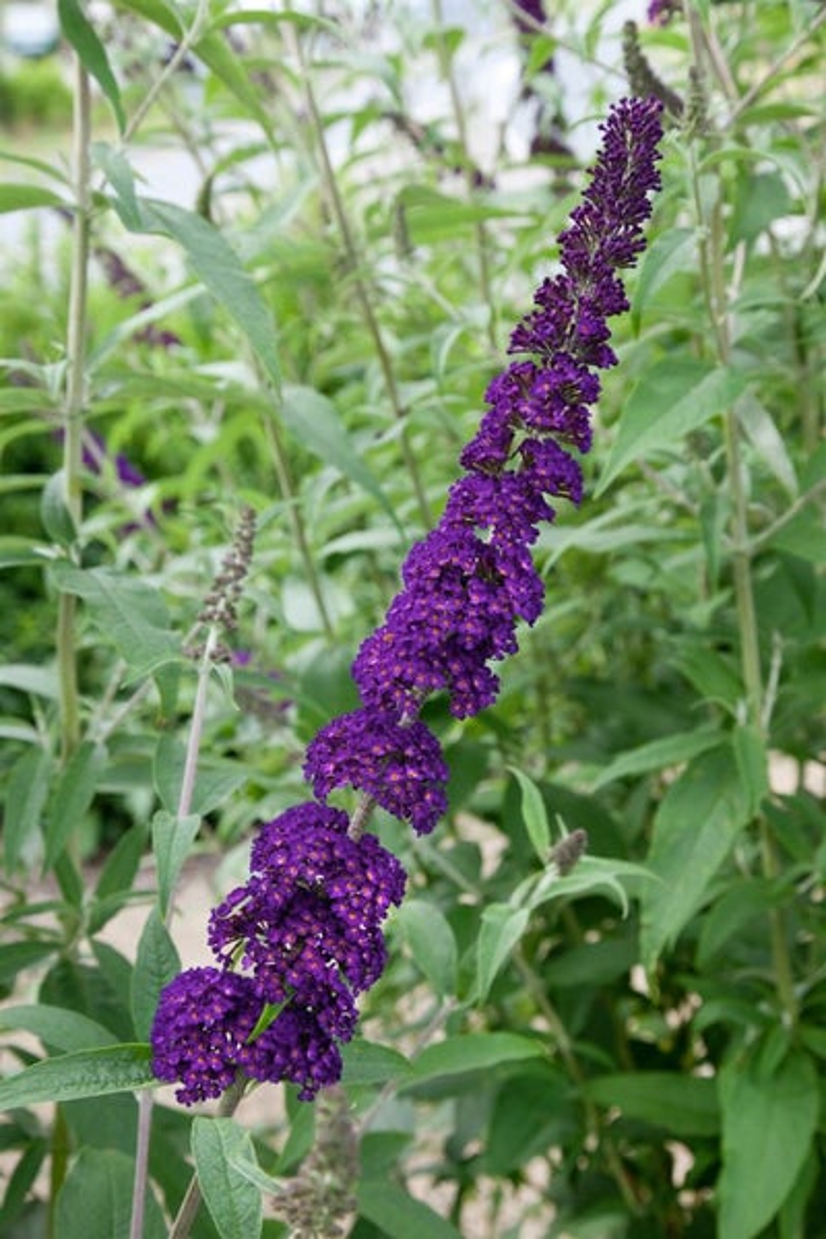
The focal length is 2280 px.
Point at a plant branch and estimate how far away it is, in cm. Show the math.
Location: (75, 393)
Opposite edges: (69, 752), (81, 65)
Size in pixels = √((81 − 69)² + (752 − 65)²) = 687 px
Actual size ≈ 21.3 cm
Depth = focal length × actual size ÷ size in pixels = 2280 × 21.3 ÷ 687 = 70.7 cm
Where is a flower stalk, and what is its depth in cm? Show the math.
Location: (401, 670)
Opposite edges: (203, 1099), (657, 108)
Size in pixels = √((657 − 203)² + (1099 − 108)²) = 1090 px
Actual size ≈ 25.1 cm
Depth = focal length × actual size ÷ size in pixels = 2280 × 25.1 ÷ 1090 = 52.5 cm
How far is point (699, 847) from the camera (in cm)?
72.8
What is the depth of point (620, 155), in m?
0.53
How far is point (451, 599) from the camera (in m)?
0.52
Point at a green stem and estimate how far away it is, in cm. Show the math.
Location: (740, 554)
Opposite edges: (690, 17), (789, 1017)
Size in pixels = √((789 − 690)² + (1017 − 17)²) = 1005 px
Actual size ≈ 33.2 cm
Depth = focal length × actual size ÷ size in pixels = 2280 × 33.2 ÷ 1005 = 75.3 cm
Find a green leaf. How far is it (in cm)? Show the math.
Location: (690, 845)
Opposite edges: (647, 967), (727, 746)
Size in pixels = √((727 − 647)² + (967 − 746)²) = 235 px
Actual size ≈ 7.5 cm
Depth = focal length × actual size ÷ size in pixels = 2280 × 7.5 ÷ 235 = 72.8 cm
